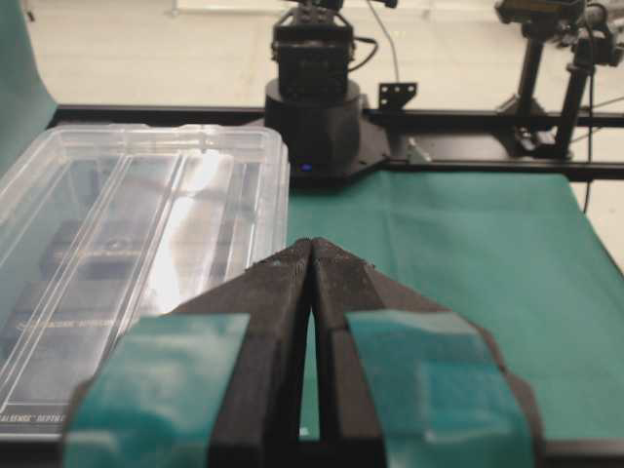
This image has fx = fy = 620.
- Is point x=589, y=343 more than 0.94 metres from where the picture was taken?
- No.
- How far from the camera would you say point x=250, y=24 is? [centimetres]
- Maybe 409.5 centimetres.
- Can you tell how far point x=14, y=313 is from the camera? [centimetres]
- It's 39.2 centimetres away.
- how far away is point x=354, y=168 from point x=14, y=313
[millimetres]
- I'd say 487 millimetres.
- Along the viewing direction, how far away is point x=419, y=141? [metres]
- Depth: 0.889 metres.
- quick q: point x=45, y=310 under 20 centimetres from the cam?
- No.
